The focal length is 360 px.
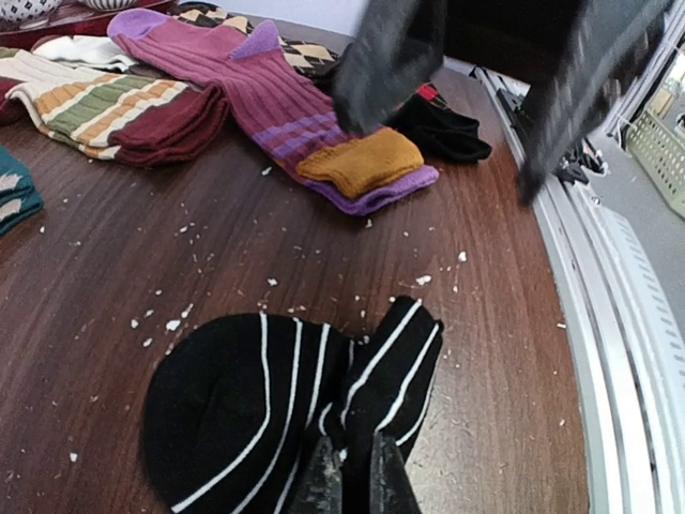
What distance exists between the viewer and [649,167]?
1.455 ft

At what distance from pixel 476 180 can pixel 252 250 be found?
17.2cm

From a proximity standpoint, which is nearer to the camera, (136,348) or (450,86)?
(136,348)

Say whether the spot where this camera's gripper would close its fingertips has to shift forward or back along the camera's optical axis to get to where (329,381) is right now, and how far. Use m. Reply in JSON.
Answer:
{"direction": "forward", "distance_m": 0.022}

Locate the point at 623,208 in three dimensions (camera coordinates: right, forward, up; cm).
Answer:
(29.1, 30.7, 6.3)

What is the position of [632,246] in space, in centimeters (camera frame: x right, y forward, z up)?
(25.1, 25.6, 1.8)

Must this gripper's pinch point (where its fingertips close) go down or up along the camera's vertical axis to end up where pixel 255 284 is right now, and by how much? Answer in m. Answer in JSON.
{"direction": "up", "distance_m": 0.045}

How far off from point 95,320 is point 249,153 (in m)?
0.128

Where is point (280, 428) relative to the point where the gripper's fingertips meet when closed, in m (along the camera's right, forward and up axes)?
(-0.023, 0.009, 0.002)

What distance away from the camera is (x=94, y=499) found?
0.076 m

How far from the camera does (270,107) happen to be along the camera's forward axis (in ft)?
0.700

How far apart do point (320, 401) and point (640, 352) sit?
0.205 meters

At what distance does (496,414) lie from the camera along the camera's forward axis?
13.1 centimetres

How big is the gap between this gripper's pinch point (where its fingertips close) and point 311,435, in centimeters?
1.5

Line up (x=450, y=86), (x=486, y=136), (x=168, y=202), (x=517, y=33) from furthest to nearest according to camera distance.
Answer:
1. (x=450, y=86)
2. (x=486, y=136)
3. (x=168, y=202)
4. (x=517, y=33)

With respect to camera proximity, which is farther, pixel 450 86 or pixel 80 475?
pixel 450 86

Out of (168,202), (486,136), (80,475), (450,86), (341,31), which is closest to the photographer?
(80,475)

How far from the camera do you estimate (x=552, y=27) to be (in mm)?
96

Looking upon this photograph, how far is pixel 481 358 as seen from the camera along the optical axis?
148 mm

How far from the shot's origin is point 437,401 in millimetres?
130

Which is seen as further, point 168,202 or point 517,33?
point 168,202

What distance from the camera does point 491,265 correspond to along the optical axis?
189 millimetres

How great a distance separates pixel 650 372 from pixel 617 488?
0.292ft

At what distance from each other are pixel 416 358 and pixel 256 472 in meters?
0.060

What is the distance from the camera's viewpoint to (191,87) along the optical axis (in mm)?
217

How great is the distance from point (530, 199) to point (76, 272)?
0.164 m

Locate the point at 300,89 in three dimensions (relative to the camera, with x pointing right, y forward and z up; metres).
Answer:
(-0.038, 0.242, 0.131)
